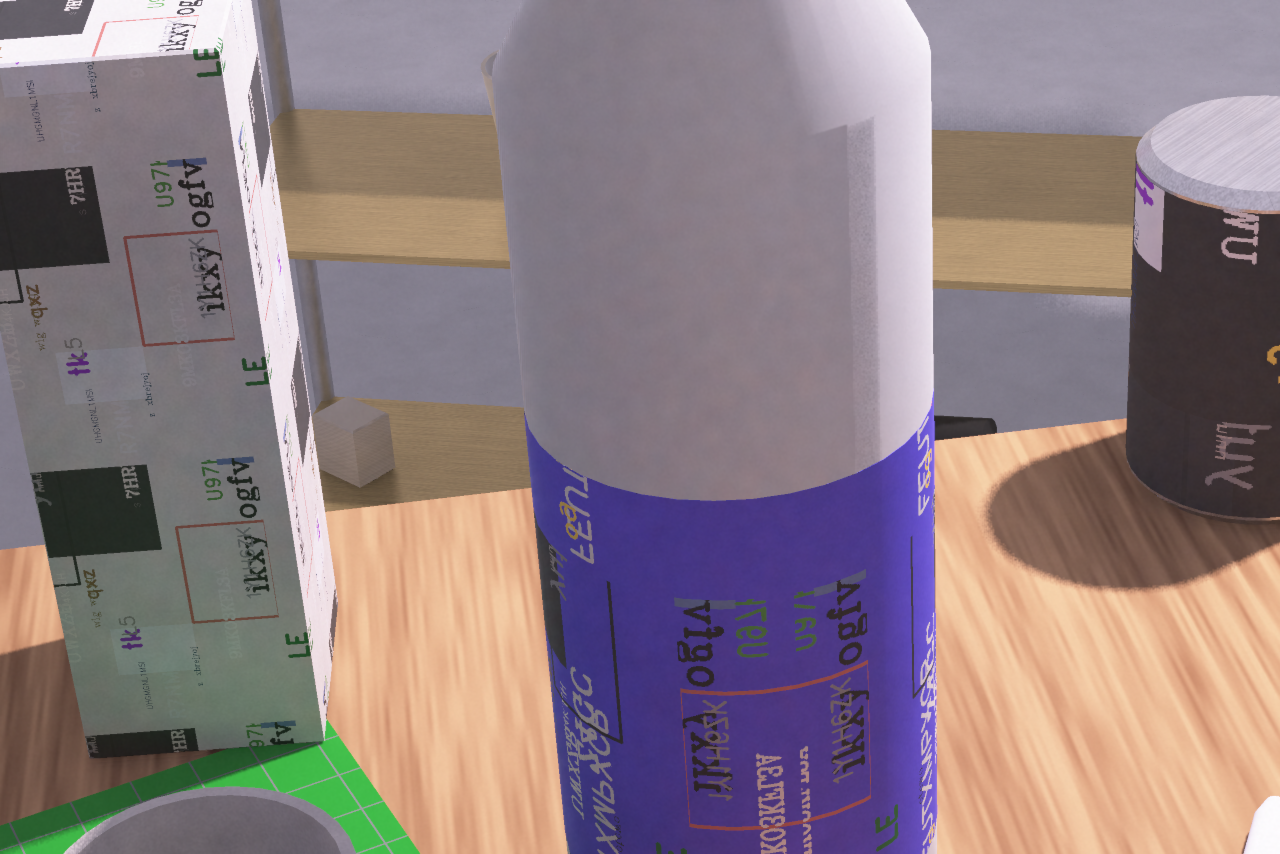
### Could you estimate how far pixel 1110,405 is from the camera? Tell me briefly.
Along the camera's viewing axis, pixel 1110,405 is 251.3 centimetres out.

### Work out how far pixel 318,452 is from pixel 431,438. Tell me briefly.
A string stretched from pixel 318,452 to pixel 431,438 would measure 9.1 centimetres.

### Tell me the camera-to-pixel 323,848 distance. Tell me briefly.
Seen from the camera, pixel 323,848 lies at a depth of 56.6 centimetres.

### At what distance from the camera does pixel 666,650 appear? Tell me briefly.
Pixel 666,650 is at a depth of 56.1 centimetres.

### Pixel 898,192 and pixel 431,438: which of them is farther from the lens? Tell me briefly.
Comparing pixel 898,192 with pixel 431,438, the object at greater depth is pixel 431,438.

